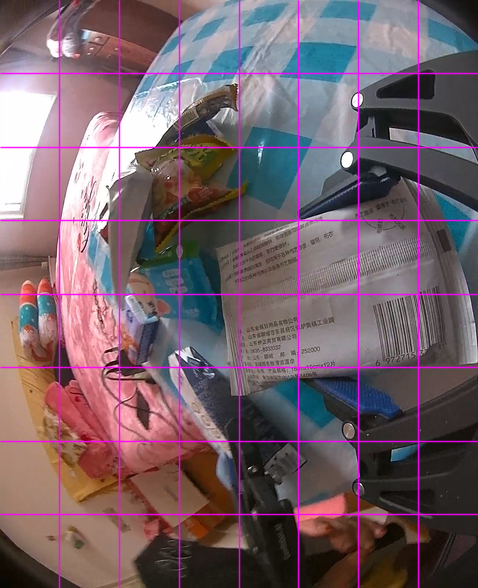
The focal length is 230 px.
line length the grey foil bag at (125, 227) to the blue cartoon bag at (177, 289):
2.6 in.
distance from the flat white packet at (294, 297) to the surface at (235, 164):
4.9 in.
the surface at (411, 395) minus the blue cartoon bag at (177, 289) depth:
-2.8 in.
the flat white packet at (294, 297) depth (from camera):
4.0 in.
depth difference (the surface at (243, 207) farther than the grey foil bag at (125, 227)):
1.6 in.
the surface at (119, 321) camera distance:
12.4 in.
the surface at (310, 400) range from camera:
5.6 in.
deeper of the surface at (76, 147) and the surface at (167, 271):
The surface at (76, 147).
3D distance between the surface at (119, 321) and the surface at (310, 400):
11.7 in.
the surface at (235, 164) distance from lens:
6.4 in.
